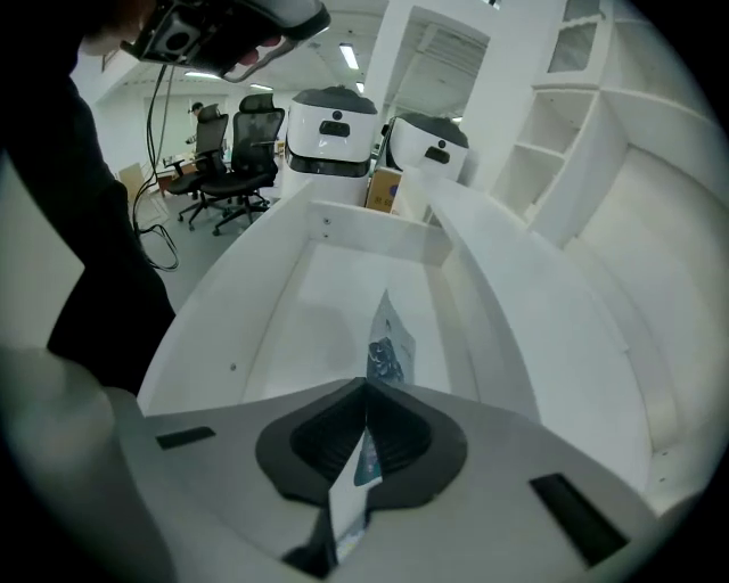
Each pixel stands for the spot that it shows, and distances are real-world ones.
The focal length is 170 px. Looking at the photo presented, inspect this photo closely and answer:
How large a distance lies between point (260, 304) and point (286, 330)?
0.155 ft

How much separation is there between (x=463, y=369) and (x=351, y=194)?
3.862 ft

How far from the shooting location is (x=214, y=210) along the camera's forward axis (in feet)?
4.67

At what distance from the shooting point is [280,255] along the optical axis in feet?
0.69

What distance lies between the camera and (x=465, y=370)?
0.686 feet

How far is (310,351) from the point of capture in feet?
0.63

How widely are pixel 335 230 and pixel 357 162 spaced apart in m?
0.93

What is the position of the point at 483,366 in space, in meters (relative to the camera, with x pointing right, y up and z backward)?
(0.156, -0.097, -0.193)

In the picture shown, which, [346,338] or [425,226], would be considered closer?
[346,338]

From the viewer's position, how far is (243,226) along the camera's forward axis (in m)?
1.33

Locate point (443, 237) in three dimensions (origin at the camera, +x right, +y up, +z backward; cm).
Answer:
(15.1, 10.9, -30.9)

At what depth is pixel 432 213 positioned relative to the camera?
0.30 meters

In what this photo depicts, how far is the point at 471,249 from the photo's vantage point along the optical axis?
0.16m

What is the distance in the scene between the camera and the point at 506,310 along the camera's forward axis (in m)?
0.11

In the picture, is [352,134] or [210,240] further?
[210,240]

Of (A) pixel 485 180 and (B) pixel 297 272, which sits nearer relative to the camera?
(B) pixel 297 272

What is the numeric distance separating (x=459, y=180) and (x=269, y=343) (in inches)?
64.70

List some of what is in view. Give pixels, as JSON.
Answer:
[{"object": "makeup packet", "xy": [388, 343]}]
